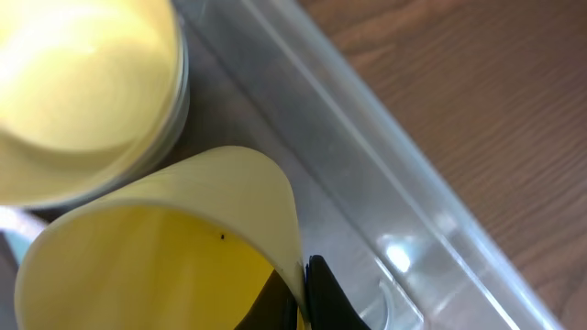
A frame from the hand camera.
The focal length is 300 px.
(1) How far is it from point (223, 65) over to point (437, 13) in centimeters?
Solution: About 14.7 centimetres.
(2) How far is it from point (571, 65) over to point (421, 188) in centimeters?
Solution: About 14.2 centimetres.
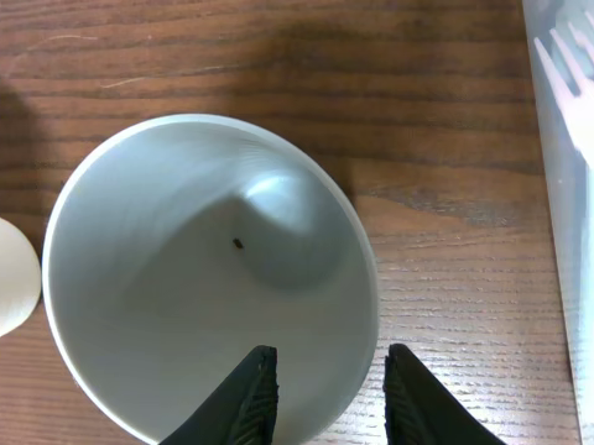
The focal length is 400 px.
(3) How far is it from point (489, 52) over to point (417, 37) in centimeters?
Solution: About 2.7 centimetres.
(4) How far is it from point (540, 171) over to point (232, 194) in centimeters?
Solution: About 11.8 centimetres.
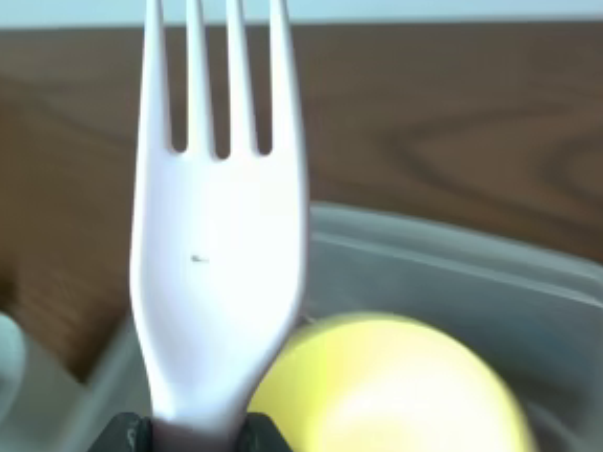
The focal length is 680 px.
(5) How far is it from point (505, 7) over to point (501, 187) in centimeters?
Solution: About 11.9 centimetres.
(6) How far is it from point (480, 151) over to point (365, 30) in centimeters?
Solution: About 14.4 centimetres.
